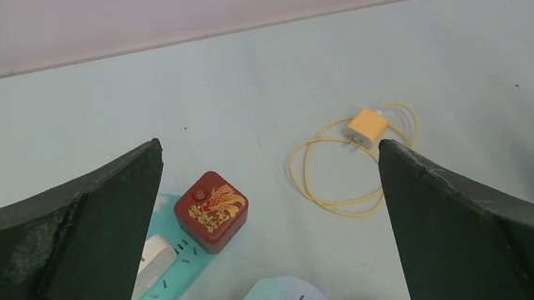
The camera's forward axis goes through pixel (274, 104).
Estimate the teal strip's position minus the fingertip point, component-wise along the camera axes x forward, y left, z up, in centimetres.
21.9, 10.1, -15.7

